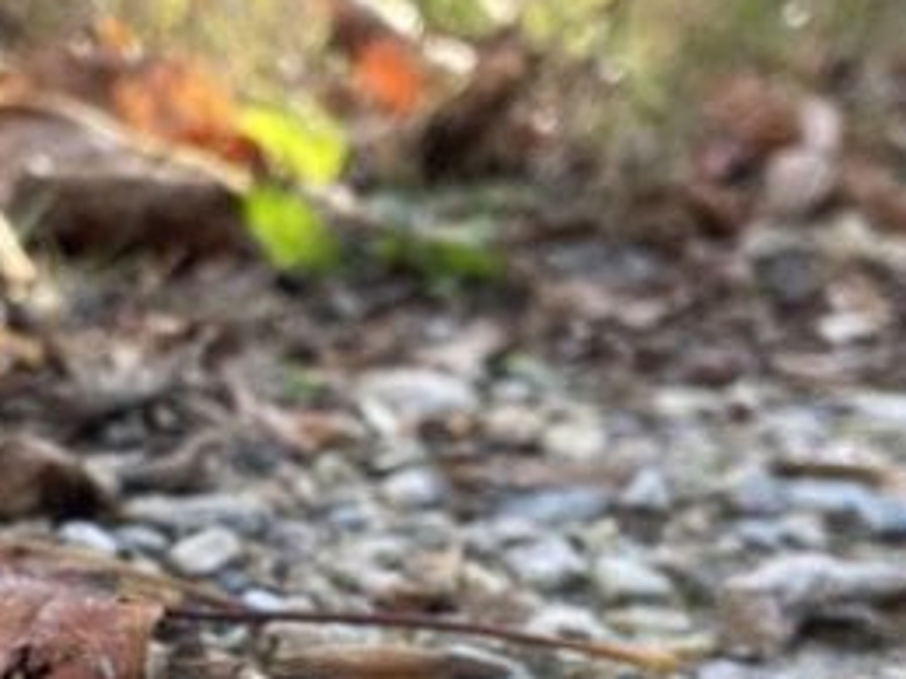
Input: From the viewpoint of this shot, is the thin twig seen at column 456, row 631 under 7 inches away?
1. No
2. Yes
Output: 1
